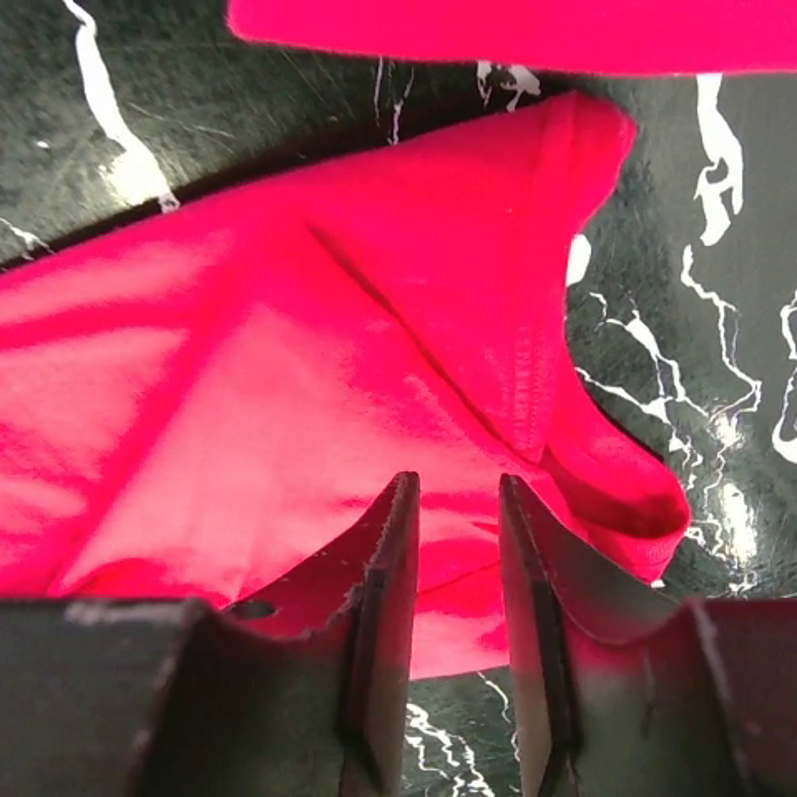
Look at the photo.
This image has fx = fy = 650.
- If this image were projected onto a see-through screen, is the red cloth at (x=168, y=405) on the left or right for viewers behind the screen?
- Right.
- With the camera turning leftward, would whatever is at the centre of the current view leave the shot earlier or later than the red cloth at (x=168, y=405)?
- Earlier.
